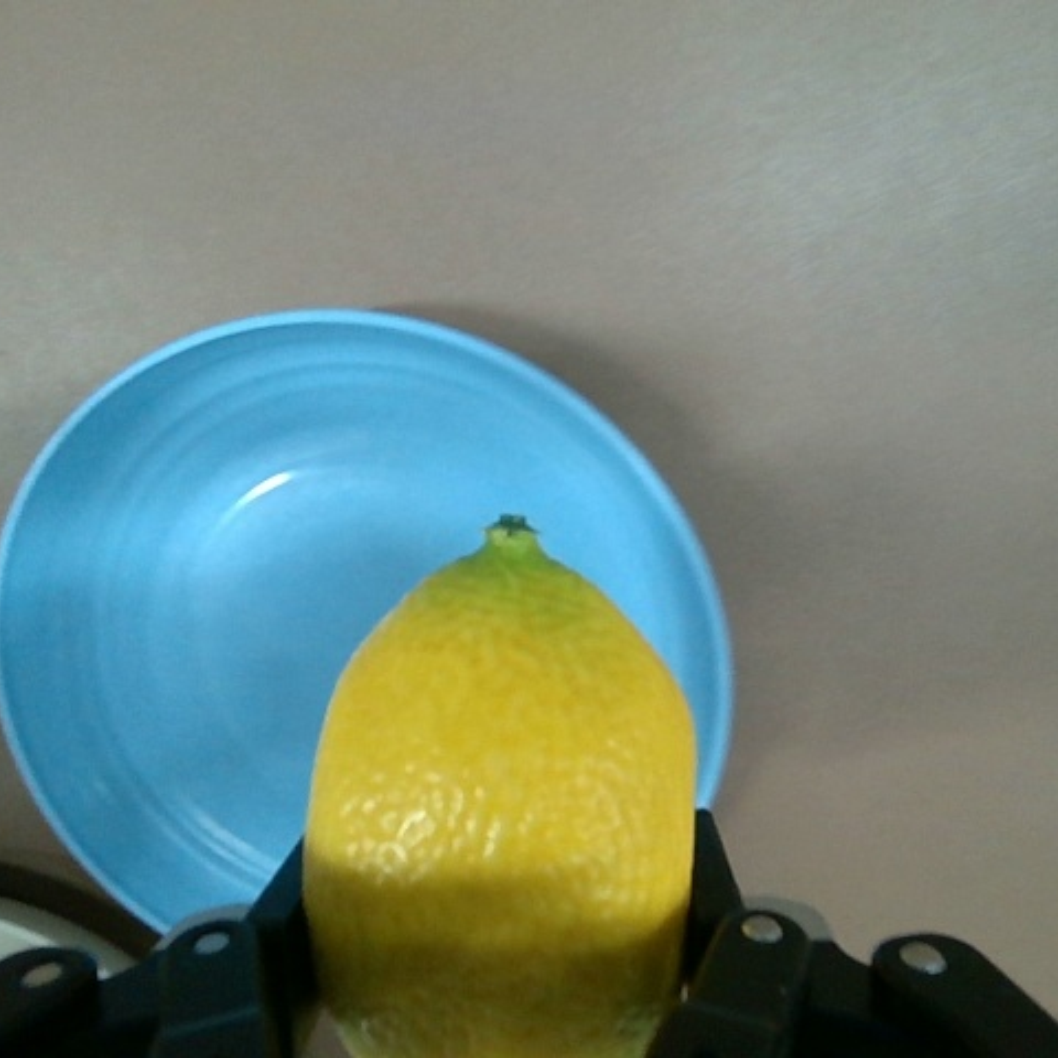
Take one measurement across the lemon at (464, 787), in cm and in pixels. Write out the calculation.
Actual size ≈ 5.4 cm
Edge pixels: (311, 787), (693, 787)
Size in the image = 693 - 311 = 382 px
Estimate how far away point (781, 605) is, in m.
0.240
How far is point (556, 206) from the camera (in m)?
0.216
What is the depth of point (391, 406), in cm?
22.1
